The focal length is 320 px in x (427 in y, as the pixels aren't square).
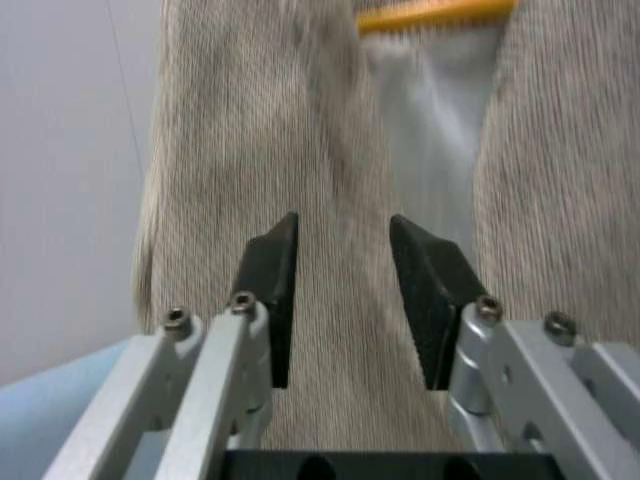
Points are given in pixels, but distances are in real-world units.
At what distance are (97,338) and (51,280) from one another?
0.10m

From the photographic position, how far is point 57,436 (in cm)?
44.6

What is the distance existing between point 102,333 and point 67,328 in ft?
0.17

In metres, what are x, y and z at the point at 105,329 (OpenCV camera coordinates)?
(-0.379, 0.119, 0.578)

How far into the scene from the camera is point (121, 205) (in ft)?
1.90

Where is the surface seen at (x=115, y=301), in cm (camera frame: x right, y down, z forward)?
(-36.3, 8.2, 58.2)

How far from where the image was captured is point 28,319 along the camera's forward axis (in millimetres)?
519

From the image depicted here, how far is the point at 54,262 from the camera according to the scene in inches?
21.17

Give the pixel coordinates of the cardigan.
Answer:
(240, 150)

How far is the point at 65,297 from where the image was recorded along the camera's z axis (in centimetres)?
54.2

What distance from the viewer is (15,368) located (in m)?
0.51

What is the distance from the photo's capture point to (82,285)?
55.3 centimetres

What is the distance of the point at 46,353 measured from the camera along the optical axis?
0.54 metres
